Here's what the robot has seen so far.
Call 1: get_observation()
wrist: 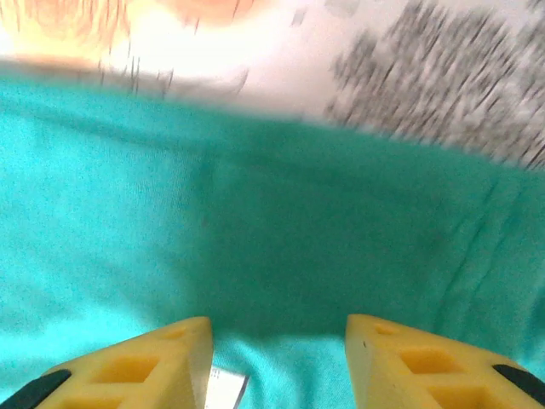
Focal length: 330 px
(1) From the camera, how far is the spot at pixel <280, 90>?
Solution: Close to 0.088 meters.
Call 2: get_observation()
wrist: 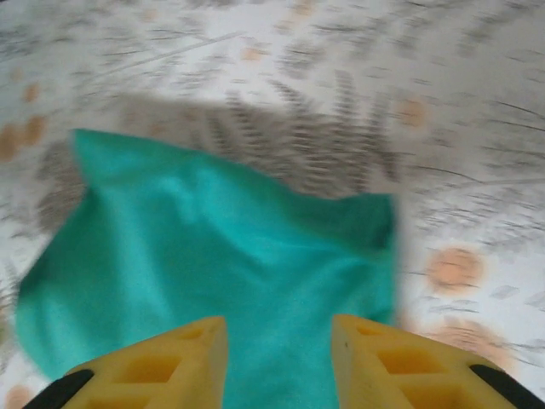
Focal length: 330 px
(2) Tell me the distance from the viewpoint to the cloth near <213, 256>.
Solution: The depth is 0.168 meters.
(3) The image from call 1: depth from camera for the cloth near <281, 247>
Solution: Roughly 0.095 meters.
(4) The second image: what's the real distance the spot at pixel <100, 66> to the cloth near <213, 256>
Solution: Roughly 0.209 meters in a straight line.
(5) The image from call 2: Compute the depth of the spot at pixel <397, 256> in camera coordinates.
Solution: It's 0.166 meters away.
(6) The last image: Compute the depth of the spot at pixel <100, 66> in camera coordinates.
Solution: About 0.273 meters from the camera.
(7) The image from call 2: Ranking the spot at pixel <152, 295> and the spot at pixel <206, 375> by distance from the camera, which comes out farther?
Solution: The spot at pixel <152, 295> is further away.
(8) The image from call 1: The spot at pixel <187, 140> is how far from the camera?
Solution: 0.092 meters.
